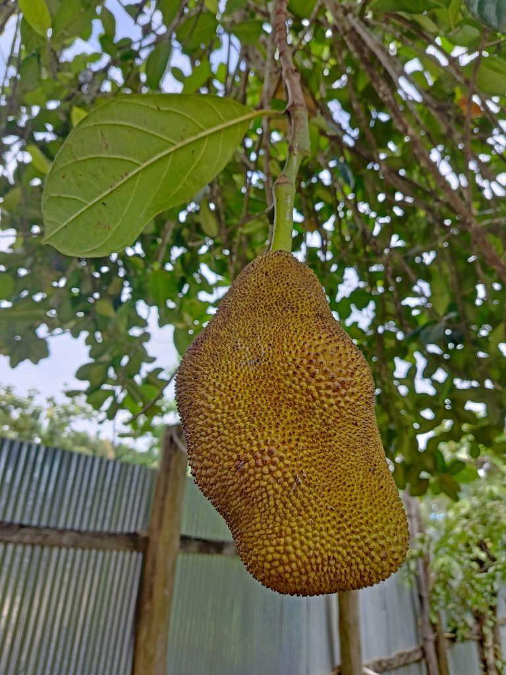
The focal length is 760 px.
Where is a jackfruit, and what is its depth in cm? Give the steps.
Location: (289, 434)
Opposite edges: (244, 270), (335, 591)
Apparent span = √((335 − 244)² + (591 − 270)²) = 334 px
Physical span ≈ 31.0 cm
Distance = focal length × physical span ÷ apparent span = 760 × 31.0 ÷ 334 = 70.5 cm
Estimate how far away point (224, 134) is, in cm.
82.1
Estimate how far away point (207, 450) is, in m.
0.71
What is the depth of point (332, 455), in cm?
69.9
